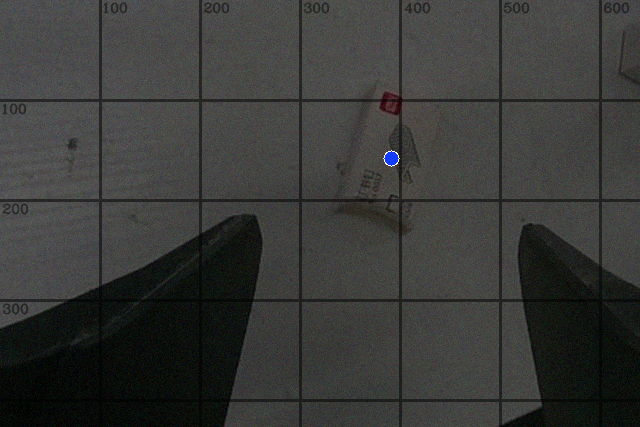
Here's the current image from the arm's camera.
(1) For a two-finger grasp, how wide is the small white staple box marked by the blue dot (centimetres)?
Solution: It's about 3.1 centimeters across.
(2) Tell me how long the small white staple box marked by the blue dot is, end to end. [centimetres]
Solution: Around 5.1 centimeters, longest side.
